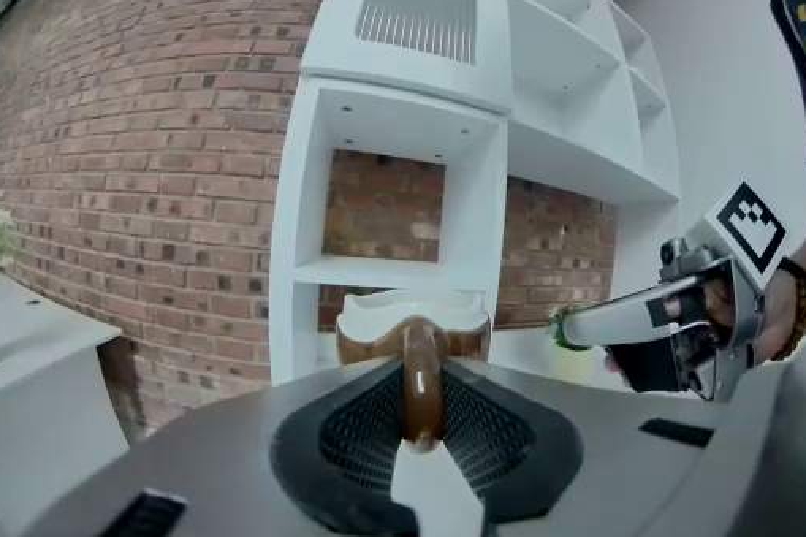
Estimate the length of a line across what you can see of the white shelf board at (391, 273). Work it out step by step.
Actual span ~ 23.8 cm
Endpoints: (295, 268), (482, 278)
Span in the image = sqrt((482 - 295)**2 + (278 - 268)**2) = 187 px
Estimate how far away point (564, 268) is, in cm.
77.1
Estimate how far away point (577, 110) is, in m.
0.588
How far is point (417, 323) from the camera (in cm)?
11.4
